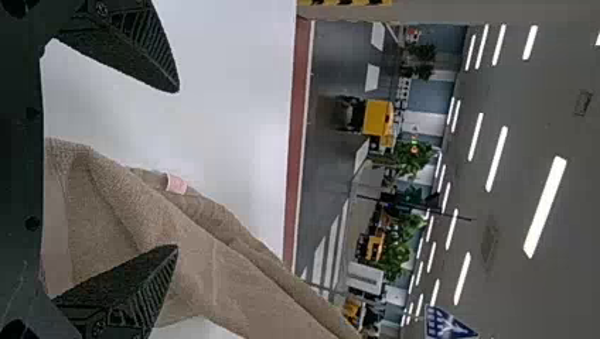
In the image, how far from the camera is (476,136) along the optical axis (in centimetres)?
779.2

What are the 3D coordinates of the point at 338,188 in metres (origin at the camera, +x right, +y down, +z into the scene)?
(0.694, 0.365, 5.504)

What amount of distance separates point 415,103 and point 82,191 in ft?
46.58

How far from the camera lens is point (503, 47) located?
677.2cm

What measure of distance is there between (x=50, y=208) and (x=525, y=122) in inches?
231.38

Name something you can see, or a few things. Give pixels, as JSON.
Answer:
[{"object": "towel", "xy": [204, 260]}]

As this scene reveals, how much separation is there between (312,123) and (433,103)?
11261mm

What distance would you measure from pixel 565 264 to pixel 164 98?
4.01 metres

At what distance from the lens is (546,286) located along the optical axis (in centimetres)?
327.8

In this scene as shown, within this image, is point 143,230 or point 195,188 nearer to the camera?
point 143,230

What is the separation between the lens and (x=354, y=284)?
24.966ft

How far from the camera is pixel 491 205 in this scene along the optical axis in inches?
223.93

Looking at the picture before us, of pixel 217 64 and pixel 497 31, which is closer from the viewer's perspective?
pixel 217 64

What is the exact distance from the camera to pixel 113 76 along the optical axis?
253mm

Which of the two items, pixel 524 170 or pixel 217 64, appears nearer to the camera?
pixel 217 64

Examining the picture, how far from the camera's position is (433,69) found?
1294.8cm

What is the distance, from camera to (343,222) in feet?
21.33

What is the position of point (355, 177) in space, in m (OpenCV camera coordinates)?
(1.253, 0.203, 6.907)
